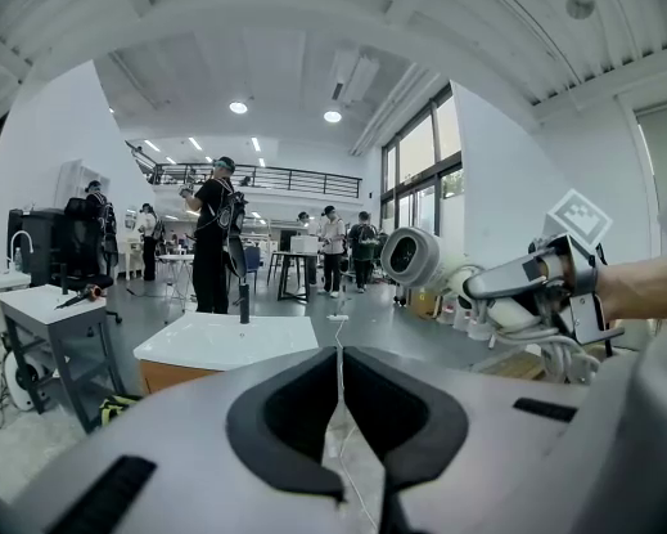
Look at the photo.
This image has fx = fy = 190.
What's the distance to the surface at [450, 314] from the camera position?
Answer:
Roughly 2.12 m.
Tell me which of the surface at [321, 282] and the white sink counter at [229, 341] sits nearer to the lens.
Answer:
The white sink counter at [229, 341].
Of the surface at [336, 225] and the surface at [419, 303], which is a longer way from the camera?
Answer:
The surface at [336, 225].
